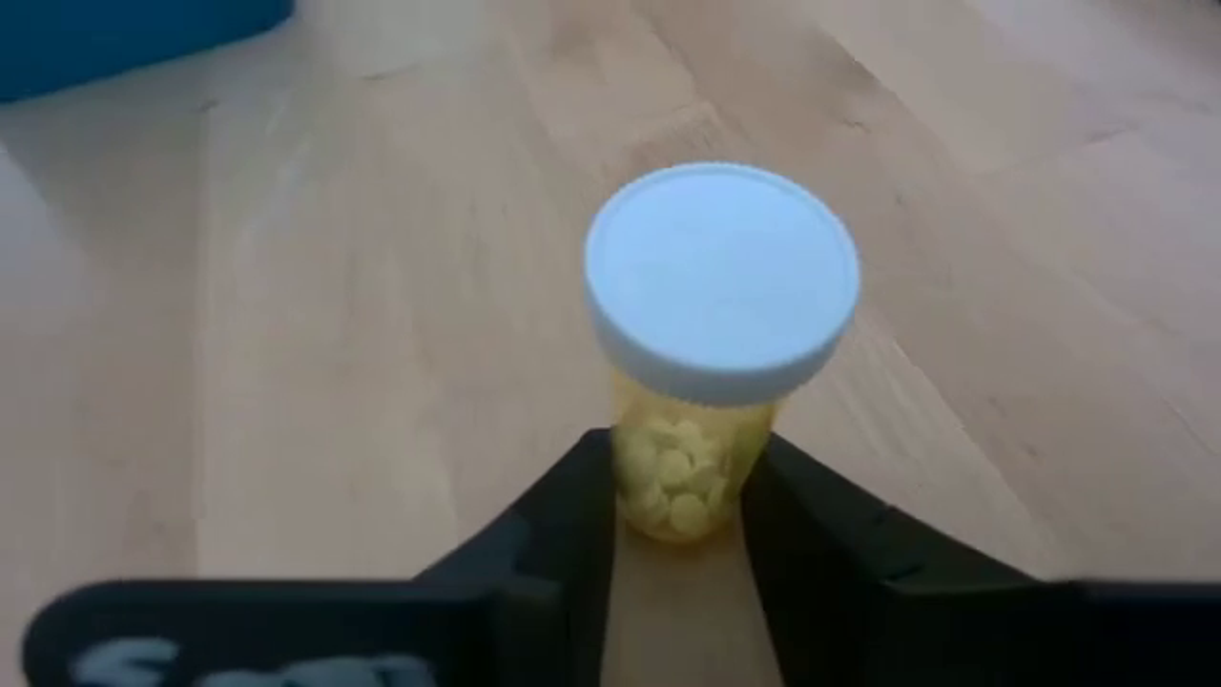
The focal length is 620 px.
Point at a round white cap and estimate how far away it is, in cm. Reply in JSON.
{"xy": [722, 270], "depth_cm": 5.7}
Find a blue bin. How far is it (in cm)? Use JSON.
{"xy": [73, 41], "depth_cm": 18.6}
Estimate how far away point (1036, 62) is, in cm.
17.6
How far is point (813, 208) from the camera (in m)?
0.061
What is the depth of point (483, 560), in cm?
6.1
